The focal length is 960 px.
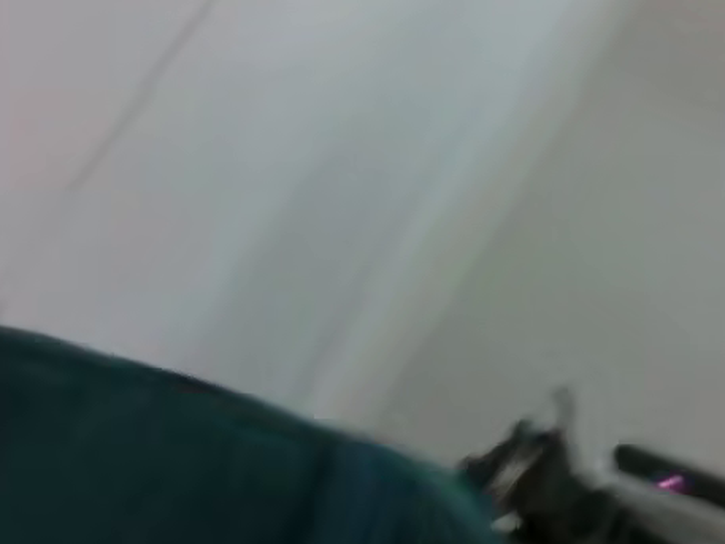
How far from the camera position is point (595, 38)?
154.5 centimetres

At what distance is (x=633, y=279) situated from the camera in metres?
1.53

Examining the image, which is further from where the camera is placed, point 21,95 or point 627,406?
point 627,406

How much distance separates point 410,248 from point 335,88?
1.404 feet

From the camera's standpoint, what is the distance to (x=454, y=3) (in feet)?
3.25

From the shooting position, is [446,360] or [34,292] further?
[446,360]

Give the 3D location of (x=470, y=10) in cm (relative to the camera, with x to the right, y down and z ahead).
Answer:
(11.6, -28.3, 104.0)

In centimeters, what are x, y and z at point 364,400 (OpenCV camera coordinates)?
(0.2, 19.1, 143.6)

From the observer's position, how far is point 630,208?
5.121 feet

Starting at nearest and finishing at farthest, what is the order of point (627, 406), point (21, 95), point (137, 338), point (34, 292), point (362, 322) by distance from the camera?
point (21, 95)
point (34, 292)
point (137, 338)
point (362, 322)
point (627, 406)

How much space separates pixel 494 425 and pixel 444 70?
63.1 centimetres

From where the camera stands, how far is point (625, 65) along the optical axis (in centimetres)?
162.1

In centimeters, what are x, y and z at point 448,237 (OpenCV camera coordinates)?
(12.4, -5.1, 138.8)

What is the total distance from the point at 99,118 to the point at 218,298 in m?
0.29

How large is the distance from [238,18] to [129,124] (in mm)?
113

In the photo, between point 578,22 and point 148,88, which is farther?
point 578,22

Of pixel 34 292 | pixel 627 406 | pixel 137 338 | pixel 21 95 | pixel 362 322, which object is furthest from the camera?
pixel 627 406

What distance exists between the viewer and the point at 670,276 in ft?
5.03

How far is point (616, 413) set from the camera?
1.48 meters

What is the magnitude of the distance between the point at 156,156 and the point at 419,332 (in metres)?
0.88

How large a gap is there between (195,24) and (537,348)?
0.99m

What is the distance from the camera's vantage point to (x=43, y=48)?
0.54m

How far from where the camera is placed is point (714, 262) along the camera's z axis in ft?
5.04
